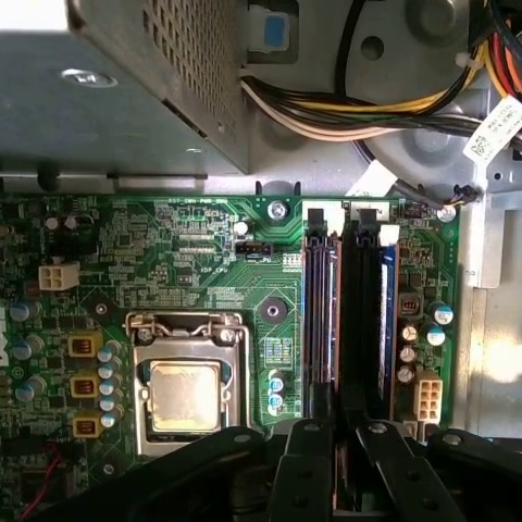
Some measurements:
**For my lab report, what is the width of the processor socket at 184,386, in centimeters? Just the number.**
3.1

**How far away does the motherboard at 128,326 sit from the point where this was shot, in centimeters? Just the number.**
18.4

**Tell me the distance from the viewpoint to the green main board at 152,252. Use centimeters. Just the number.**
18.4

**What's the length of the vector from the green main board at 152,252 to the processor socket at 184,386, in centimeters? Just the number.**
6.0

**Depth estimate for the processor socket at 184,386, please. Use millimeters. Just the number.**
187

